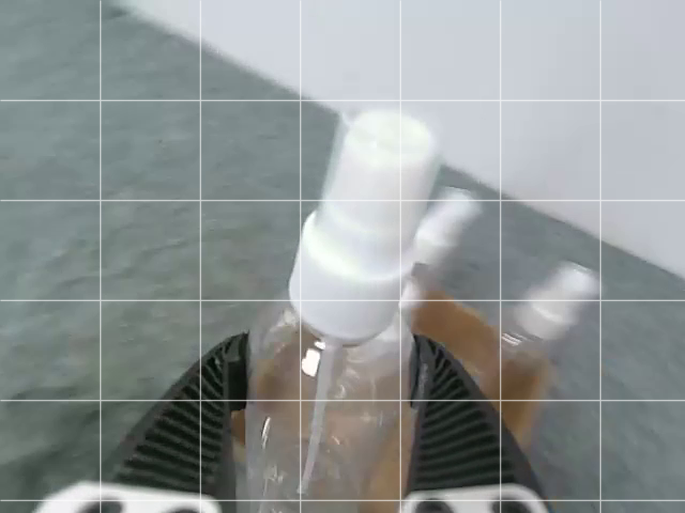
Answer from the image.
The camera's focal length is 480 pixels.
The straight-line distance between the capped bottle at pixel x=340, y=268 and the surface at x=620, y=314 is 17 in.
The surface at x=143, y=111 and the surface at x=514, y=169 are 14 in apart.
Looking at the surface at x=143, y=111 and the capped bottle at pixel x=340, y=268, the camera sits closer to the capped bottle at pixel x=340, y=268.
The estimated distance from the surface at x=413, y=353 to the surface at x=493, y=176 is 18 in.
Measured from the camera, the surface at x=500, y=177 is 21 in away.
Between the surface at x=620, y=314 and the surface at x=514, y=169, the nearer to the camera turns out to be the surface at x=620, y=314.
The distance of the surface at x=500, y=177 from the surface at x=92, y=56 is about 16 in.
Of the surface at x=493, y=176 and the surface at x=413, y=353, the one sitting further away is the surface at x=493, y=176.
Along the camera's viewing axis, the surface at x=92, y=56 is 17 in out.
